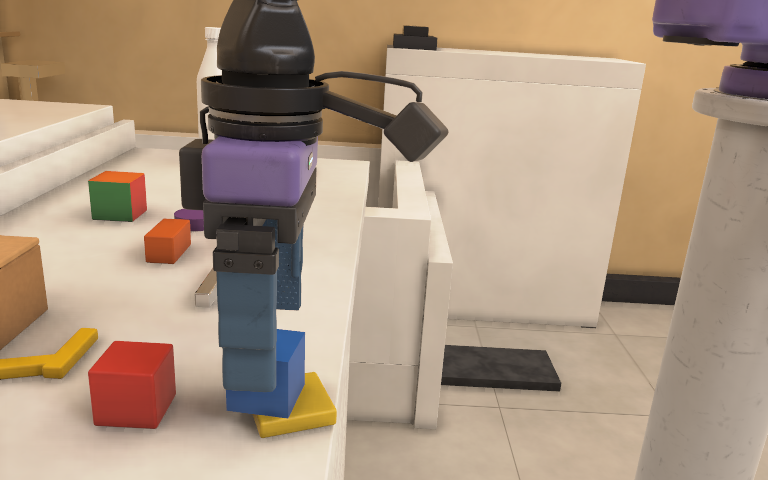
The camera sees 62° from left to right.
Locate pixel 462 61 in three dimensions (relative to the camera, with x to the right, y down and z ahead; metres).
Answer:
(0.251, -0.571, 2.027)

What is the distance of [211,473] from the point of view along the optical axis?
0.36 metres

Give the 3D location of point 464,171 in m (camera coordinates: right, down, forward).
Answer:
(0.273, -0.232, 2.146)

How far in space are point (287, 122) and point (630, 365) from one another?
2010 mm

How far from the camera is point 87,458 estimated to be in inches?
14.52

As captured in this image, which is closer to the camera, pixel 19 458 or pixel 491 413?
pixel 19 458

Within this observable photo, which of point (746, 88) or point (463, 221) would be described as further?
point (463, 221)

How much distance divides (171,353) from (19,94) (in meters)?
2.38

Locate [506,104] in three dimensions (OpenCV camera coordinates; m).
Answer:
(0.400, -0.443, 2.071)

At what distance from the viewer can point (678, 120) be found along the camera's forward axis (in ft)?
7.81

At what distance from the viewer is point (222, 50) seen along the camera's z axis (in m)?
0.33

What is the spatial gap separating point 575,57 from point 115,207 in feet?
5.94

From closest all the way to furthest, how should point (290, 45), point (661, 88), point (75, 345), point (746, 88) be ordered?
point (290, 45) → point (75, 345) → point (746, 88) → point (661, 88)

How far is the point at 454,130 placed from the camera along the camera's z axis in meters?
2.10

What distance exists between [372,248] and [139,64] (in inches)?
52.93

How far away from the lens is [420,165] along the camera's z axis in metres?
2.14

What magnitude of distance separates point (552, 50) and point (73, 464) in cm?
224.6

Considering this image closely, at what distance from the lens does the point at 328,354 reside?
49.7 centimetres

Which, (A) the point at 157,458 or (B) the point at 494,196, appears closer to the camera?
(A) the point at 157,458

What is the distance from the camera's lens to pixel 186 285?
60.4 cm

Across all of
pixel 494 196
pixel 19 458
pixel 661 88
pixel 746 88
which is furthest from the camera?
pixel 661 88

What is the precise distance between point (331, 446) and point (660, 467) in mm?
472

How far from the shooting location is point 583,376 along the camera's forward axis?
78.80 inches
